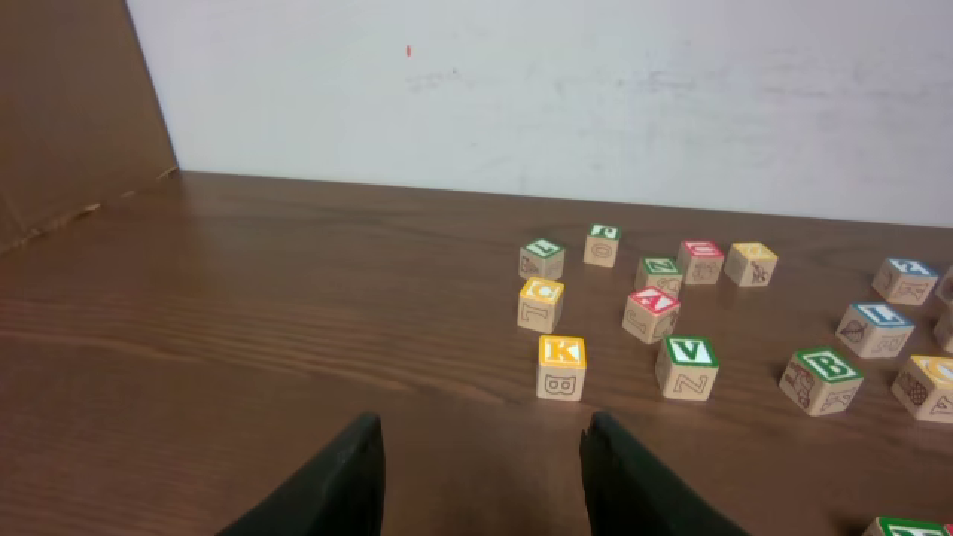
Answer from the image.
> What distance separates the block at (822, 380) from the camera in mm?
300mm.
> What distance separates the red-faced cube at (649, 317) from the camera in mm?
361mm.
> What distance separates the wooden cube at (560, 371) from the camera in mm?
310mm.
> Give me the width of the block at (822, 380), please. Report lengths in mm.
46mm.
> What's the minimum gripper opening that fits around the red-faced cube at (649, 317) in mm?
40mm.
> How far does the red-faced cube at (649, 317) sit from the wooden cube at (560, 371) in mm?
95mm.
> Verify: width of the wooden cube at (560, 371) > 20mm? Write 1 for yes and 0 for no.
1
